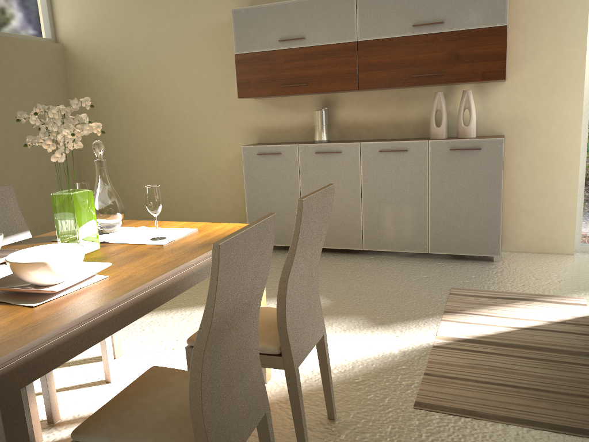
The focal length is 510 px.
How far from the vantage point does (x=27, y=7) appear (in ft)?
18.0

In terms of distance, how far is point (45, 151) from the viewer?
5605 millimetres

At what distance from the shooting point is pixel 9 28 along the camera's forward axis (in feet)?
17.4

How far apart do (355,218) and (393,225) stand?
0.34 metres

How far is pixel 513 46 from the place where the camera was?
4.14 metres

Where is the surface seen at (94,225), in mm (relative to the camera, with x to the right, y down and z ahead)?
(-806, 17, 2057)

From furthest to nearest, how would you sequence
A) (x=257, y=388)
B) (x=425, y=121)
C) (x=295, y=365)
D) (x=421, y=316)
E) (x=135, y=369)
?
(x=425, y=121) → (x=421, y=316) → (x=135, y=369) → (x=295, y=365) → (x=257, y=388)

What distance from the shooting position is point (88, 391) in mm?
2534

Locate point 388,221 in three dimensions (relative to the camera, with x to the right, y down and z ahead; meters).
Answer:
(0.83, 0.01, 4.48)

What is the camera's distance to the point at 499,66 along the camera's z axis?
3.90m

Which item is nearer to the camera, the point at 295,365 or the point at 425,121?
the point at 295,365

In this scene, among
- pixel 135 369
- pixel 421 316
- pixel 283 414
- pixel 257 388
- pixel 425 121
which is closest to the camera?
pixel 257 388

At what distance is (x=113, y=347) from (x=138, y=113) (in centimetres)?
343

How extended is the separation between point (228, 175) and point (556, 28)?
10.6 ft

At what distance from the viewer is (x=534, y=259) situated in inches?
166

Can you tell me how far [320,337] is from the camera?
6.81 feet

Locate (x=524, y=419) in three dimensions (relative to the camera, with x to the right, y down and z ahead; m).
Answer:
(0.96, 0.82, 2.12)

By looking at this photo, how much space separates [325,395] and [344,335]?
842mm

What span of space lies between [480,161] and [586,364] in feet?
6.45

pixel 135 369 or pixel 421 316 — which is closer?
pixel 135 369

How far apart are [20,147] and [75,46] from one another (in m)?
1.33

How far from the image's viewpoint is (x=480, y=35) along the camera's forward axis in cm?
390
